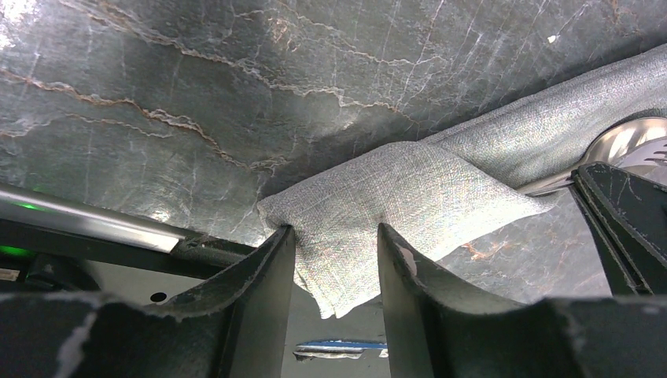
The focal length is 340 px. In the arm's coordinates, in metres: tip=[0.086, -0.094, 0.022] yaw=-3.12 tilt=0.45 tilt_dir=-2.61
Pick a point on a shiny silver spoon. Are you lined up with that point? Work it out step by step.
Shiny silver spoon: at (626, 146)
Spot straight below the gripper: (334, 232)
Gap right in the picture ≈ 0.193 m
Gap up in the picture ≈ -0.001 m
Picture right, in the arm's axes = (cos(yaw), sin(yaw)) = (cos(-3.12), sin(-3.12)) = (-1.000, -0.022)
Picture up, in the arm's axes = (-sin(yaw), cos(yaw)) = (0.022, -1.000)
Move = gap right × picture right + gap up × picture up = 0.193 × (-1.000, -0.022) + (-0.001) × (0.022, -1.000) = (-0.193, -0.003) m
Target = tip + move = (0.086, -0.094) + (-0.193, -0.003) = (-0.107, -0.097) m
Length of the move = √((-0.193)² + (-0.003)²) = 0.193 m
Lined up (within 0.02 m)? 0.193 ≥ 0.02, so no
